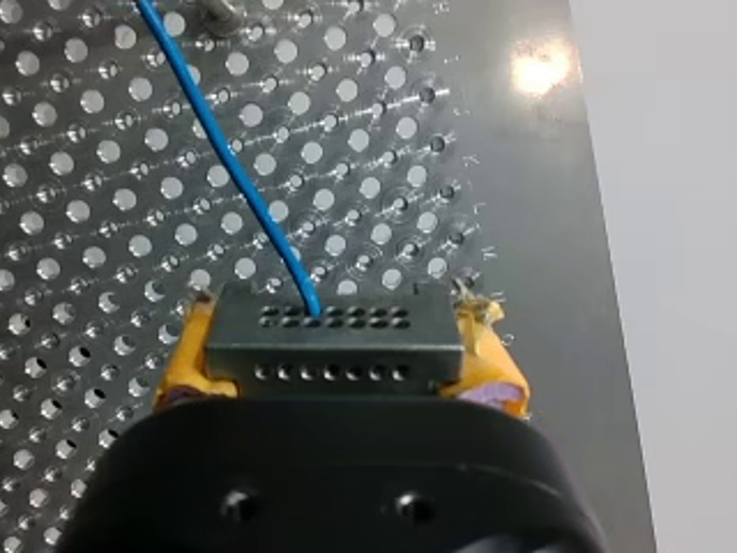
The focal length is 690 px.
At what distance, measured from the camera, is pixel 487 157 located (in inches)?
12.57

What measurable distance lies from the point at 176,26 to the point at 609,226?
22.0 centimetres

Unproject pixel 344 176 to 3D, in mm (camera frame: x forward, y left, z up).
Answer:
(318, 11, 46)

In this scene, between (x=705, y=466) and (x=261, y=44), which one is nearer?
(x=261, y=44)

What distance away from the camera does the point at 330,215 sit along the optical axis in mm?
321

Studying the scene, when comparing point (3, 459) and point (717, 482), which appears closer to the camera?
point (3, 459)

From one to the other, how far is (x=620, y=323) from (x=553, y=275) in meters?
0.04

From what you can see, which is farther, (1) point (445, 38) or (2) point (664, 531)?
(2) point (664, 531)

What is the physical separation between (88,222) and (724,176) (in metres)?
0.30

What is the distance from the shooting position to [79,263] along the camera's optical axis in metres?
0.29

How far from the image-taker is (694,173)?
0.35 meters

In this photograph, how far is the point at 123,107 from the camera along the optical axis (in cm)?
28.9

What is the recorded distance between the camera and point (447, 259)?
328 millimetres

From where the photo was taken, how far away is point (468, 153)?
0.32 m

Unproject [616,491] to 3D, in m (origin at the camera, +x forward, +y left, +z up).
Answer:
(0.362, -0.127, -0.111)

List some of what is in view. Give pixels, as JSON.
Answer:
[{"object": "blue cable", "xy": [226, 162]}, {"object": "dark grey connector", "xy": [328, 335]}]

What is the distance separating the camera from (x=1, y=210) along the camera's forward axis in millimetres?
286

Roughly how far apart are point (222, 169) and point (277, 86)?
45 millimetres
